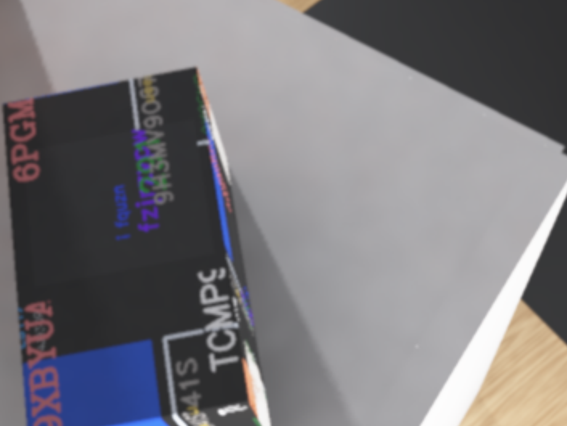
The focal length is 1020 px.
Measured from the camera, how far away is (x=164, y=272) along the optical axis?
32.9 centimetres

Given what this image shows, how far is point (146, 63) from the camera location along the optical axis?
0.452 meters

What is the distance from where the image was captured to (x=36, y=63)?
1.498 ft

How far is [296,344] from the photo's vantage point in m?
0.398

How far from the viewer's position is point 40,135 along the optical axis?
352mm

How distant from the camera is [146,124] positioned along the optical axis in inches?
13.78

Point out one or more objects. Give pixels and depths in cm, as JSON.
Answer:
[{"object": "box", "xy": [130, 278], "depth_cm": 32.9}]

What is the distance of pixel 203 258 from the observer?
1.082ft
